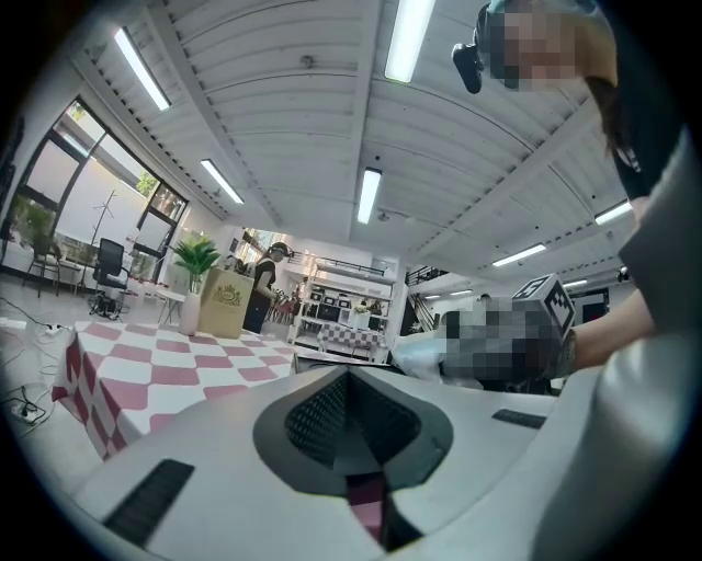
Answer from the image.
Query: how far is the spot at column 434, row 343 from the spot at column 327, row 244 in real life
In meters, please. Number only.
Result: 4.40
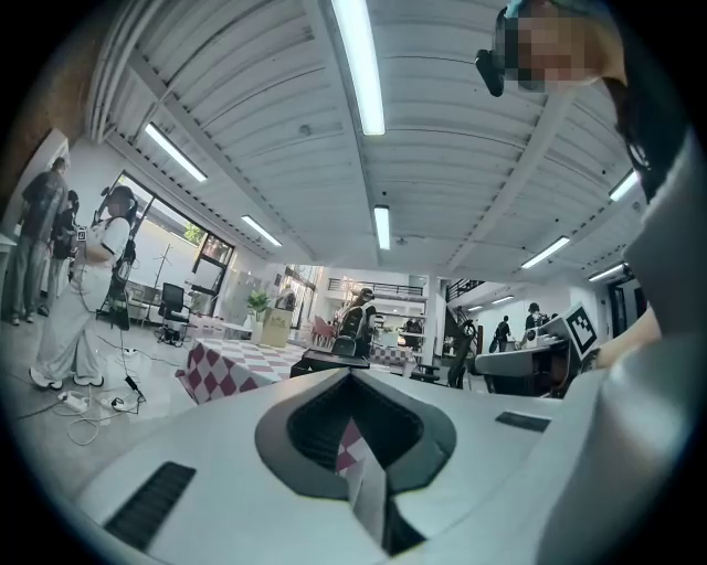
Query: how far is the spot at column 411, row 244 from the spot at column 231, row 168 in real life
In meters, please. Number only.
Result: 3.67
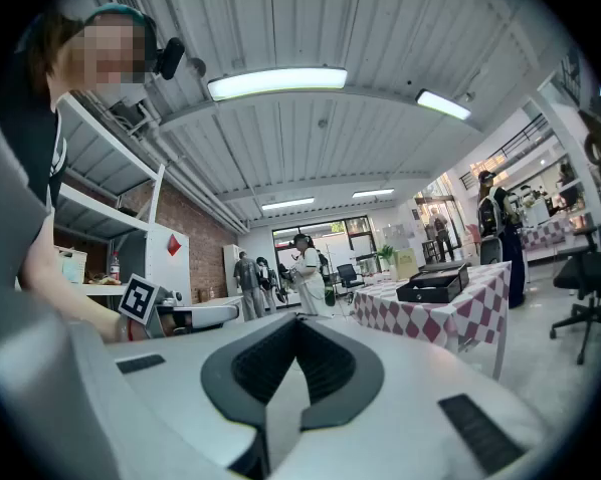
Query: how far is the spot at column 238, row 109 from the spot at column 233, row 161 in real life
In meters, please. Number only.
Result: 0.97
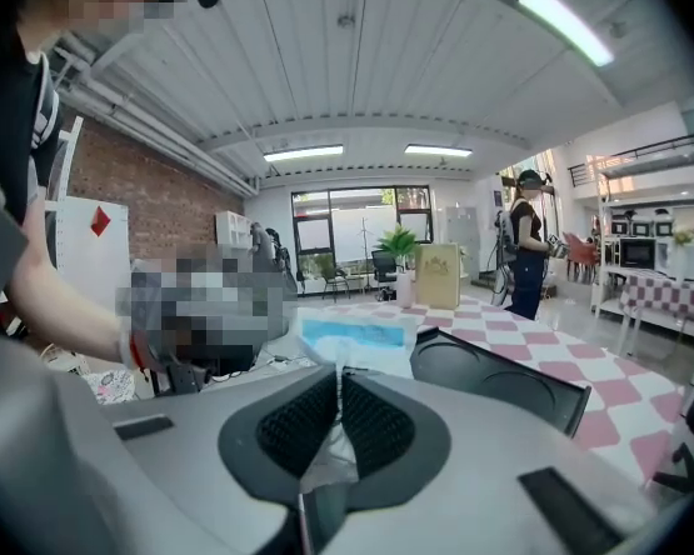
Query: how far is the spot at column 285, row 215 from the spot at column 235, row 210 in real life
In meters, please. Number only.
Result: 1.15
